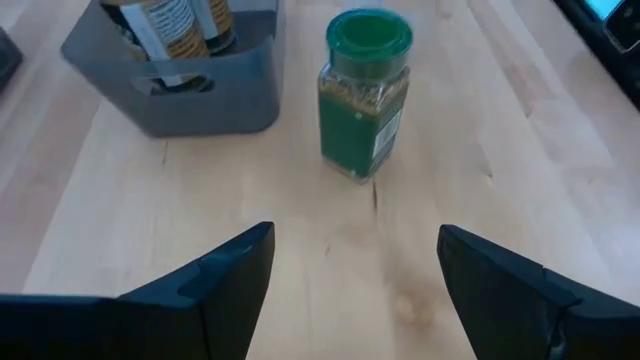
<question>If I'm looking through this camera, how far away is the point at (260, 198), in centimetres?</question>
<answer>23.5 cm</answer>
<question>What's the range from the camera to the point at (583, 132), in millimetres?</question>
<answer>255 mm</answer>
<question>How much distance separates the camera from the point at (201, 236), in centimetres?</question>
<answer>22.2 cm</answer>
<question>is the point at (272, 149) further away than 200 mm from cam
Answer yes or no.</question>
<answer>yes</answer>
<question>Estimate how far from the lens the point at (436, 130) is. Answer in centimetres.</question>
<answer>26.2 cm</answer>
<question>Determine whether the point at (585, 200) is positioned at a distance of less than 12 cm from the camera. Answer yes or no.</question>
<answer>no</answer>
